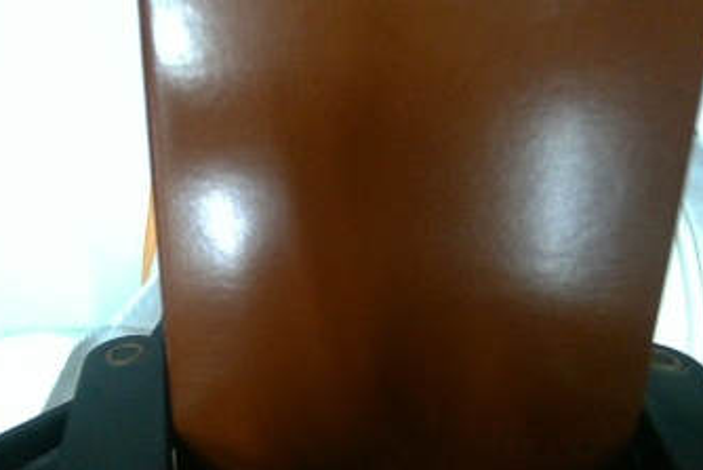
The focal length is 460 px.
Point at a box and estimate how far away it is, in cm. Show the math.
Position in the image: (417, 243)
Edge pixels: (161, 252), (668, 252)
Size in the image = 668 - 161 = 507 px
Actual size ~ 6.2 cm
Depth = focal length * actual size / size in the image = 460 * 6.2 / 507 = 5.6 cm
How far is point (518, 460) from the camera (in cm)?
6.4
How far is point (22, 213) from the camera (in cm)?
23.7
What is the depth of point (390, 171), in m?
0.054
